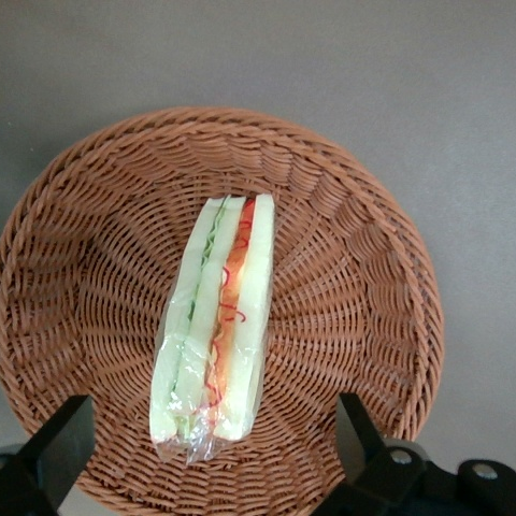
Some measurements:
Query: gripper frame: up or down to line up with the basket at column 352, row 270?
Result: Up
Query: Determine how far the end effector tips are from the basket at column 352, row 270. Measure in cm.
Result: 15.3 cm
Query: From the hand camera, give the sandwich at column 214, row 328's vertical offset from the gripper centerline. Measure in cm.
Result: Up 1.1 cm
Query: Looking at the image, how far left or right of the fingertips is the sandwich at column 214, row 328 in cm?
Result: Left 1.5 cm
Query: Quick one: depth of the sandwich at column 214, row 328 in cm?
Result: 21.1 cm
